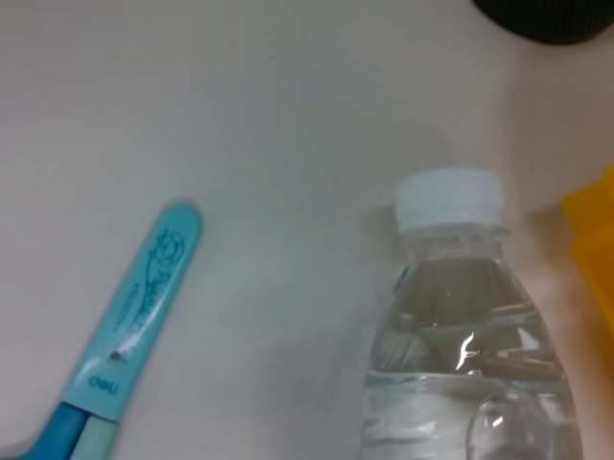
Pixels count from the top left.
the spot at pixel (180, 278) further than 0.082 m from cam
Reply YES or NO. YES
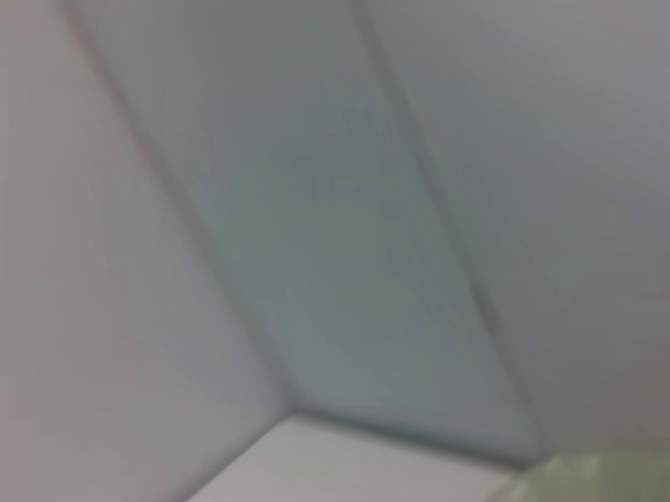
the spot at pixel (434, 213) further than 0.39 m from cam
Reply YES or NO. YES
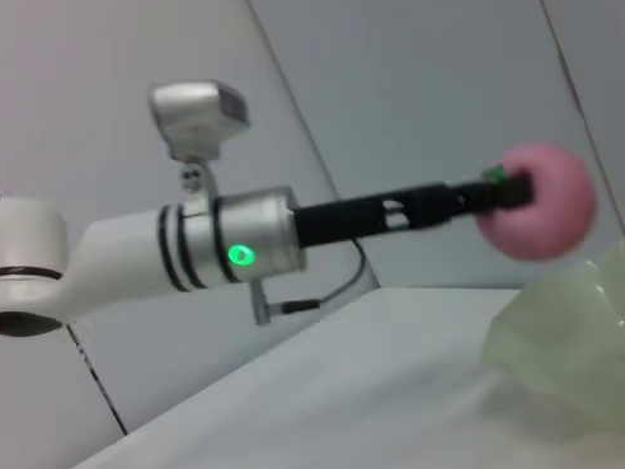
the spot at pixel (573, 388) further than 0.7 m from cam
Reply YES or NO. NO
